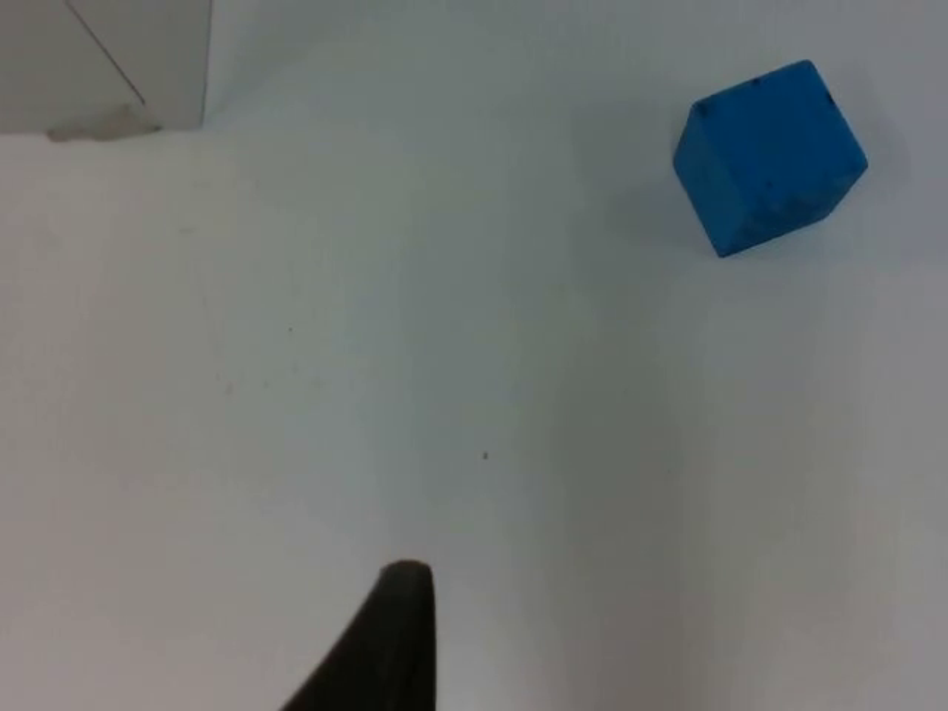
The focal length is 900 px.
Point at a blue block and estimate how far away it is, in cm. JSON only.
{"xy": [770, 156], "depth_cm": 34.0}
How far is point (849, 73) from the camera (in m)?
0.404
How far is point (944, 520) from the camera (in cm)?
35.2
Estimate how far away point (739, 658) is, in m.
0.344
